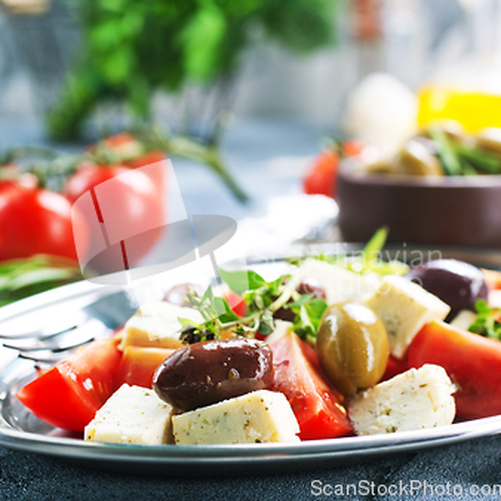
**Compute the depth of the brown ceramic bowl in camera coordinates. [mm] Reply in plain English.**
In camera coordinates, the brown ceramic bowl has a depth of 529 millimeters.

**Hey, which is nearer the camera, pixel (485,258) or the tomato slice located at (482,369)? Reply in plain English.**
Out of pixel (485,258) and the tomato slice located at (482,369), closest to the camera is the tomato slice located at (482,369).

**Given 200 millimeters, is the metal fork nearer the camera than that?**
no

